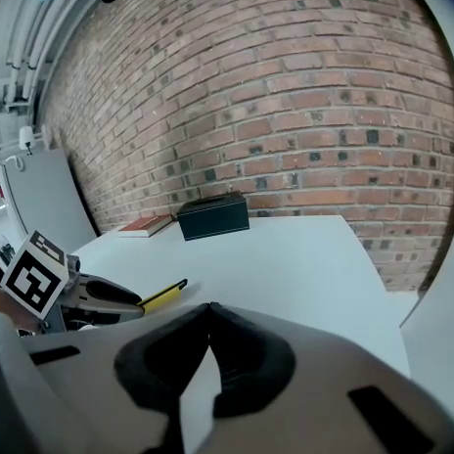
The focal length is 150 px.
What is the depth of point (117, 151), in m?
0.638
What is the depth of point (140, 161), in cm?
61.3
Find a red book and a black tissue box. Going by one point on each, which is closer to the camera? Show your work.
Red book: at (144, 227), depth ≈ 59.1 cm
Black tissue box: at (217, 214), depth ≈ 40.7 cm
Depths: 40.7 < 59.1
Closer to the camera: black tissue box
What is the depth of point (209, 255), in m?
0.352
